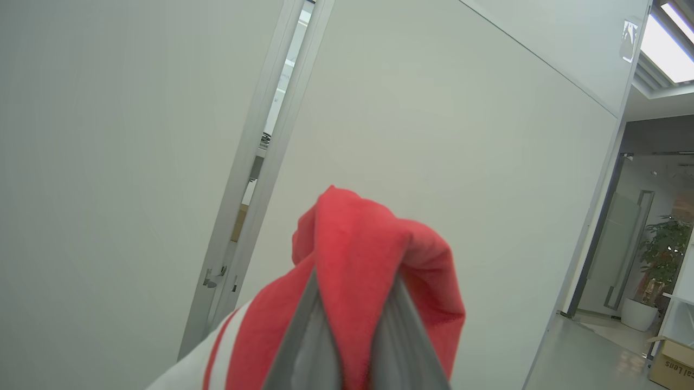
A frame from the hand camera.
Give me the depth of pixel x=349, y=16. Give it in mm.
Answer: Approx. 546 mm
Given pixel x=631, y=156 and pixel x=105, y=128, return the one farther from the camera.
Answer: Pixel x=631, y=156
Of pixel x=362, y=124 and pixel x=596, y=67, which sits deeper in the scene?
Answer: Pixel x=596, y=67
